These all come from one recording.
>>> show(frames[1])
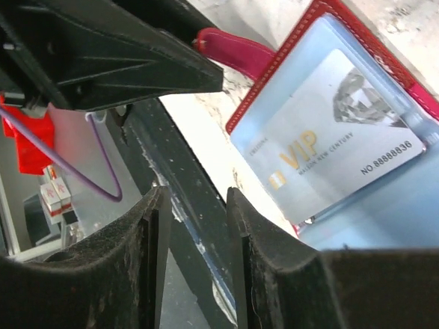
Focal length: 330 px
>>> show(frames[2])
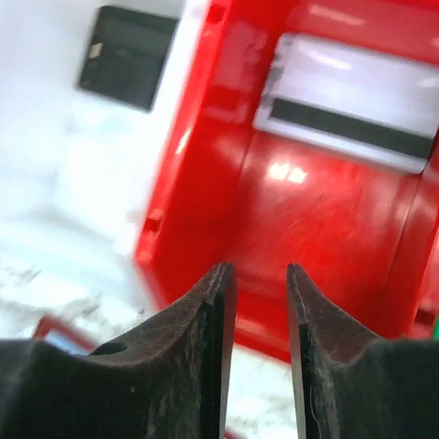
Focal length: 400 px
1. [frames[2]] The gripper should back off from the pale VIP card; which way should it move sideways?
Left
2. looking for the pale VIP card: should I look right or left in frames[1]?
Right
